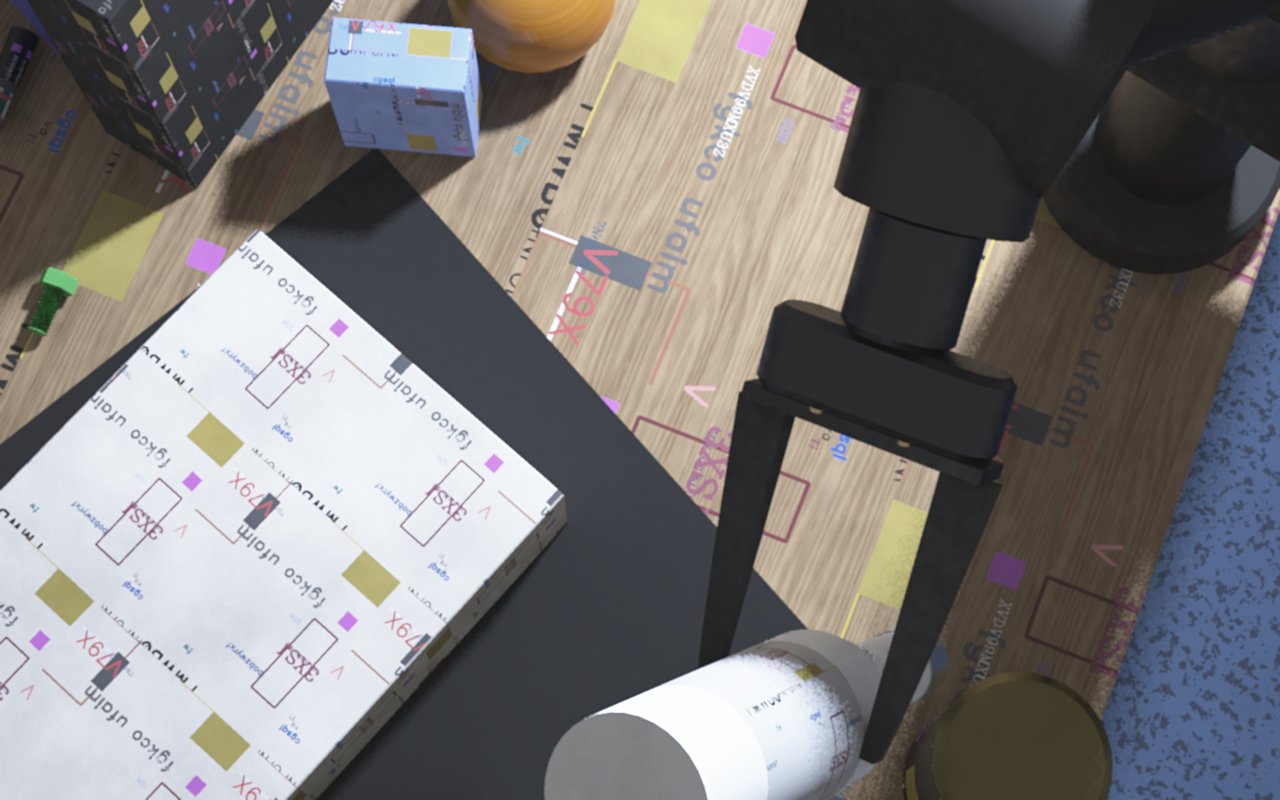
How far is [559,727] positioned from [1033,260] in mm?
319

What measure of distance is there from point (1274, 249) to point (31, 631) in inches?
42.77

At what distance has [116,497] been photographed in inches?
38.97

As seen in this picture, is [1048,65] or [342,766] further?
[342,766]

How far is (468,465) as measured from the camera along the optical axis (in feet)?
3.263

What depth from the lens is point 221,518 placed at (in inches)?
38.89

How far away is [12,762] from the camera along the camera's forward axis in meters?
0.960

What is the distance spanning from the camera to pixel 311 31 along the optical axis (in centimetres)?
111.4

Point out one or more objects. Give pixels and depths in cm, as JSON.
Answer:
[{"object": "bottle", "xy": [738, 727], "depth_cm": 72.1}]

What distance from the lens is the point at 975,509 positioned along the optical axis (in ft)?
2.480

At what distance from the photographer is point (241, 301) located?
1.013m

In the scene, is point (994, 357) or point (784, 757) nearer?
point (784, 757)

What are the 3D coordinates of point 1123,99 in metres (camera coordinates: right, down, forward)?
(0.217, -0.135, 1.008)

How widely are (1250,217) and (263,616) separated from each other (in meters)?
0.491

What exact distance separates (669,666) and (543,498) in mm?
106

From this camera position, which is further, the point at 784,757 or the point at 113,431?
the point at 113,431

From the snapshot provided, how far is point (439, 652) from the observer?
101.2cm

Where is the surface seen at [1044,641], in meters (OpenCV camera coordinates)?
(0.187, 0.111, 1.038)
